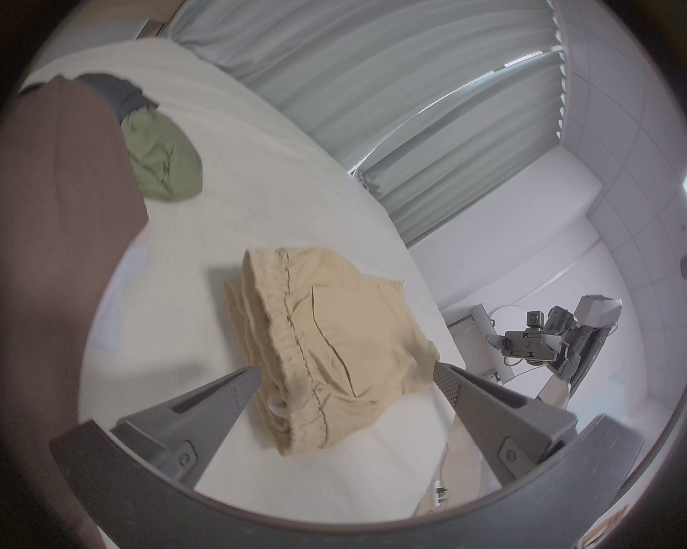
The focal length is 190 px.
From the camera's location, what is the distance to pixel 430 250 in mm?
2089

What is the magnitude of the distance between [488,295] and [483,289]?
0.096 metres

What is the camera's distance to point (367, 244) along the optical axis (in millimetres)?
554

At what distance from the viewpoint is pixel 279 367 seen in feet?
0.375

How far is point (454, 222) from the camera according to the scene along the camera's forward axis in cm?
194.5

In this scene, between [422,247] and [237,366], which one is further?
[422,247]

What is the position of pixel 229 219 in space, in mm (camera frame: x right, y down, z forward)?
(-135, -66, 194)

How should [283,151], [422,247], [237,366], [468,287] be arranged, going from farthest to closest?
[422,247], [468,287], [283,151], [237,366]

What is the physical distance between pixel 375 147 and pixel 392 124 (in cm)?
19.6

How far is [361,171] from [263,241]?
1320mm

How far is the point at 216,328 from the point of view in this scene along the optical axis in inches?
5.15

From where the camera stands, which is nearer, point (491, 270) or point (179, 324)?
point (179, 324)

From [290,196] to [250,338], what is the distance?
0.291 metres

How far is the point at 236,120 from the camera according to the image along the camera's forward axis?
0.325m

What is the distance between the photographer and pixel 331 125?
941mm

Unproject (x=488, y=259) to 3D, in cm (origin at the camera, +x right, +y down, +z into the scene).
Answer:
(158.8, -17.0, 170.5)

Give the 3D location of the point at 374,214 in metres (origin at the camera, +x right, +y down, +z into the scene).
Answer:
(0.173, -0.339, 1.004)

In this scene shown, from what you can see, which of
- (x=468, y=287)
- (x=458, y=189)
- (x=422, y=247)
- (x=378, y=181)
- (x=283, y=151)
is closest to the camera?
(x=283, y=151)

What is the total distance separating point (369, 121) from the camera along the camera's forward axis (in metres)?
0.954

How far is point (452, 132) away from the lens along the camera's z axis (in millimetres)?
1049

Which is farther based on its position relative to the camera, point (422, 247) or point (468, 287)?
point (422, 247)

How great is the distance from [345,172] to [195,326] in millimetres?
1260

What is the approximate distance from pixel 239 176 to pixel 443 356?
0.808 m
